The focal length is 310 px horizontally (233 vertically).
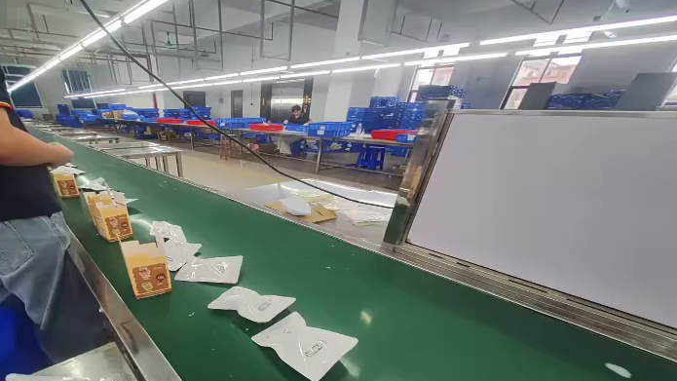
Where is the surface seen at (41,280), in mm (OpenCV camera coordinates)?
(-782, 311, 608)

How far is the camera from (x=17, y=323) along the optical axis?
620 mm

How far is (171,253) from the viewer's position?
0.673 meters

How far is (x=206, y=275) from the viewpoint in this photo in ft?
1.967

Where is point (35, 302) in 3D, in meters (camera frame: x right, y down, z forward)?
(-0.832, 0.407, 0.617)

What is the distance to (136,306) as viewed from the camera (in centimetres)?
48.1

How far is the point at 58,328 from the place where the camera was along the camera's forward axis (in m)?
0.646

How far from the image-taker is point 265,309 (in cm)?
49.8

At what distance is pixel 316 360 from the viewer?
1.328 ft

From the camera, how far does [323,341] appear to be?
44.5 centimetres

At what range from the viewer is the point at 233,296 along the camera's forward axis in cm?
52.3

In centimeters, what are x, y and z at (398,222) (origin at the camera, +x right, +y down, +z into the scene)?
(14.8, 11.7, 89.2)
